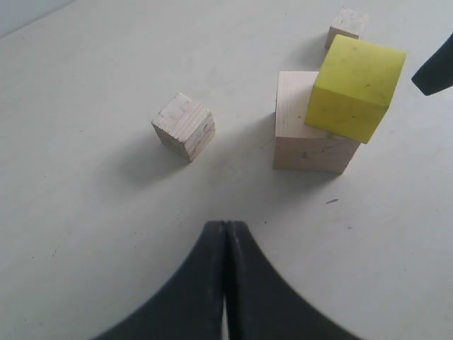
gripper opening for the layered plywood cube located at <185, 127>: 6.5 centimeters.
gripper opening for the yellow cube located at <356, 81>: 5.8 centimeters.
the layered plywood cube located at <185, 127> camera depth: 38.1 centimeters.
